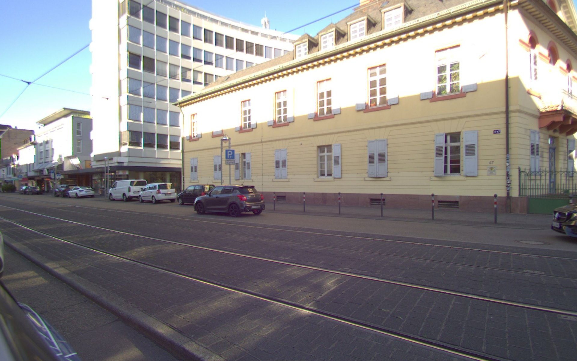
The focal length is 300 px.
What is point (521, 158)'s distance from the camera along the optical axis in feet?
41.7

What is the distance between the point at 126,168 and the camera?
3567cm

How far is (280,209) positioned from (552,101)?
1419 cm

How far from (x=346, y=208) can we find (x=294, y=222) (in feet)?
18.2

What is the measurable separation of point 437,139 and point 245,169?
14.0 meters

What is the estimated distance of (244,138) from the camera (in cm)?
2331

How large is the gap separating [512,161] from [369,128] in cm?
667

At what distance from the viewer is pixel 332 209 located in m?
16.4

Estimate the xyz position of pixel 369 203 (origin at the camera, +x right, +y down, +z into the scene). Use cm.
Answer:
(482, 133, 1684)

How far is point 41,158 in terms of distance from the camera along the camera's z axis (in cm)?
6444

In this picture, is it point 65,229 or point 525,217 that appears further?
point 525,217

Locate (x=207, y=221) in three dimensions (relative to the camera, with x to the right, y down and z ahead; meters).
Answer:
(-2.93, 1.57, 11.55)

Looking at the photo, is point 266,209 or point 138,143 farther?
point 138,143

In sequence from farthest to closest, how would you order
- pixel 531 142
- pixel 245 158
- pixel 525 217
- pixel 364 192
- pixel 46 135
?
pixel 46 135 → pixel 245 158 → pixel 364 192 → pixel 531 142 → pixel 525 217

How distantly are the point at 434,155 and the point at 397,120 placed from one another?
8.64ft

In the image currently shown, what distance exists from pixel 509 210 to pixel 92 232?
15.9 metres

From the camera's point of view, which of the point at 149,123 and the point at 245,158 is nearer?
the point at 245,158

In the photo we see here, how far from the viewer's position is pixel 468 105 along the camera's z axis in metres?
13.8

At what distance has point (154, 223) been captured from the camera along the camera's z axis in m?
11.1

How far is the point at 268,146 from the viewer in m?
21.8

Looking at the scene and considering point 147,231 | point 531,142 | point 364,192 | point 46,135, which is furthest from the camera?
point 46,135

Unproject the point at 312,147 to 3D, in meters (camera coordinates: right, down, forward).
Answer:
(1.81, -2.00, 19.30)

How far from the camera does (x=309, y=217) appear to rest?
43.5ft
